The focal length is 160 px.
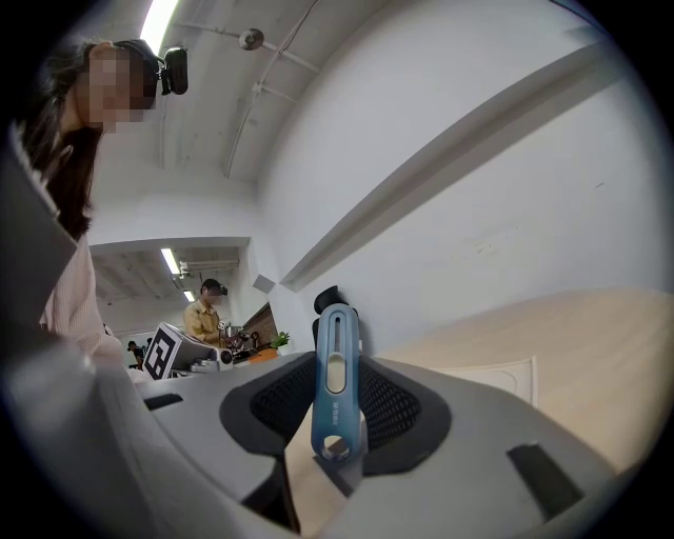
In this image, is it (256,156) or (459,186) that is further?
(256,156)

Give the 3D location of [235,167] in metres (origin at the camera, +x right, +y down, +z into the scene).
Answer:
(-1.390, -1.371, 1.685)

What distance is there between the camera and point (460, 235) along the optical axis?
601 mm

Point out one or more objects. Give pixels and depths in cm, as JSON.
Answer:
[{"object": "blue utility knife", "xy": [333, 368], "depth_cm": 10.3}]

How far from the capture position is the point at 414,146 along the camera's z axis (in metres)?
0.55

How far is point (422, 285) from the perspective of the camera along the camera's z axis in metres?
0.75

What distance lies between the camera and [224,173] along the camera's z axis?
5.627 ft

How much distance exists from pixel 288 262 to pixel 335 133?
1091 millimetres

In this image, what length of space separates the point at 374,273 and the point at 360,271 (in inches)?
4.09

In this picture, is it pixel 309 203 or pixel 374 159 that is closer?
pixel 374 159

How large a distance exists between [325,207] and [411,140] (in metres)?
0.61

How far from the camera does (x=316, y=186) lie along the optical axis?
104.2 cm

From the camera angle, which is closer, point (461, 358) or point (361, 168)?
point (461, 358)

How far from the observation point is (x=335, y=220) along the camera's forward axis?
935 millimetres

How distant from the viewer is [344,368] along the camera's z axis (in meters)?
0.10

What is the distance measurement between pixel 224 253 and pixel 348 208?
373.7 cm

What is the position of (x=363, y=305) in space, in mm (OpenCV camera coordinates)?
(151, 224, 1034)

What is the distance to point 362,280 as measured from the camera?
1.02m
